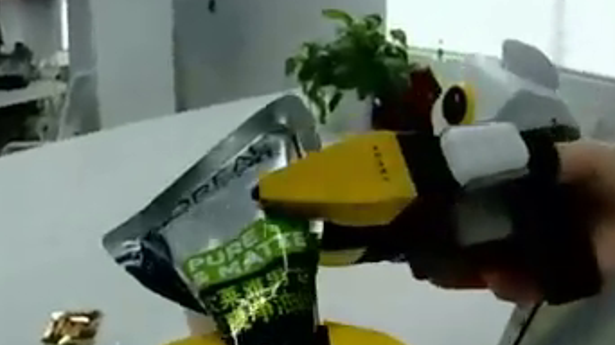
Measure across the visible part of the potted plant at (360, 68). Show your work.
Real span ≈ 37.7 cm
Edge pixels: (287, 72), (414, 66)
Span in pixels = sqrt((414 - 287)^2 + (72 - 66)^2) = 127 px
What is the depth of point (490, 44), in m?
2.036
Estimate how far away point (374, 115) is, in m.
1.145
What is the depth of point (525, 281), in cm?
13.6
